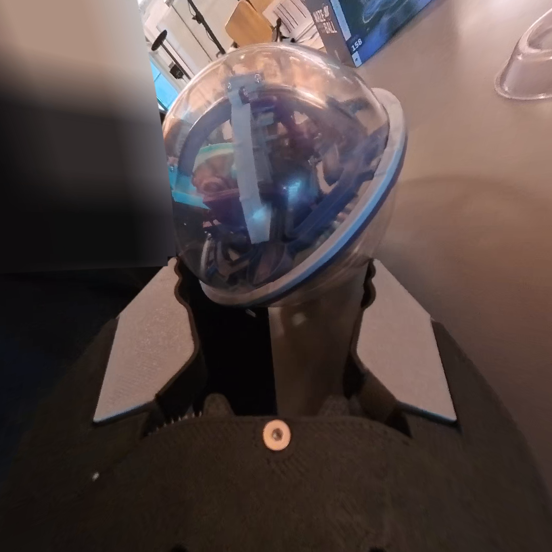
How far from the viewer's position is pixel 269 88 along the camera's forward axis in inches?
4.12

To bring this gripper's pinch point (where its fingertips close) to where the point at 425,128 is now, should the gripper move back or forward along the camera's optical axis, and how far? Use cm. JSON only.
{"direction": "forward", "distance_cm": 7.6}

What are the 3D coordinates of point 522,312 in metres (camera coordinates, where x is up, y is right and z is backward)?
(-0.018, 0.120, -0.113)

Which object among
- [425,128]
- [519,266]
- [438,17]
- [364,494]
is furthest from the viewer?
[438,17]

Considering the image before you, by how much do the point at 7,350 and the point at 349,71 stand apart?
270 millimetres

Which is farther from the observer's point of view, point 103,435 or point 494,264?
point 494,264

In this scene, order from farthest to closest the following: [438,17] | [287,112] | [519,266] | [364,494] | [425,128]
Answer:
[438,17] → [425,128] → [519,266] → [287,112] → [364,494]

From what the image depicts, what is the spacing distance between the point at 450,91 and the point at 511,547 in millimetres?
334

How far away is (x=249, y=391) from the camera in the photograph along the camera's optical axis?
24.4cm

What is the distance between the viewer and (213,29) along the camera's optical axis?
421.0 centimetres

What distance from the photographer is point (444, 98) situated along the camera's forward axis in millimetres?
234

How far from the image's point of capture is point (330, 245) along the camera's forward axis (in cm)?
8.7

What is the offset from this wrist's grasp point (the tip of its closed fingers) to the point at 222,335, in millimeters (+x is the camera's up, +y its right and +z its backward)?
(-82, -60, -109)

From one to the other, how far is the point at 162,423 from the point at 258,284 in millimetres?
58

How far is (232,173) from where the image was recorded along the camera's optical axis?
0.101 meters

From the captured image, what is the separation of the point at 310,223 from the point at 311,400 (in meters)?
0.121

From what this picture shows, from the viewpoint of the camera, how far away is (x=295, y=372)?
17.3cm

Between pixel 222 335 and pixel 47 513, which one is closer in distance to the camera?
pixel 47 513

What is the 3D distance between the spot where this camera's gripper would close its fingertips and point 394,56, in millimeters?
433

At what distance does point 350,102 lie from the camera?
0.103 m

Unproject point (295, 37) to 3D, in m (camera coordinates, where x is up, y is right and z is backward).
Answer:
(1.250, 0.102, -1.214)

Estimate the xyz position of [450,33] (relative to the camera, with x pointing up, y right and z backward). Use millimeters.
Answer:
(311, 223, -297)

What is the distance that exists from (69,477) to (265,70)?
15.4 cm

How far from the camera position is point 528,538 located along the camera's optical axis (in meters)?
0.040

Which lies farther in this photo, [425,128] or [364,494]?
[425,128]

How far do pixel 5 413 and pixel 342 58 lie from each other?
2.256ft

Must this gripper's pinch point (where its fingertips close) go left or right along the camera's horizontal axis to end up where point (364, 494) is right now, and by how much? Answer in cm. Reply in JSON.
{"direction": "right", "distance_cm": 1.6}
